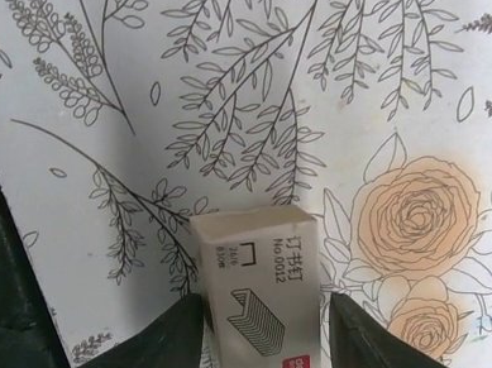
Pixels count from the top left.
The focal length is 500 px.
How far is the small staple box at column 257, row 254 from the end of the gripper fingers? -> 2.5 cm.
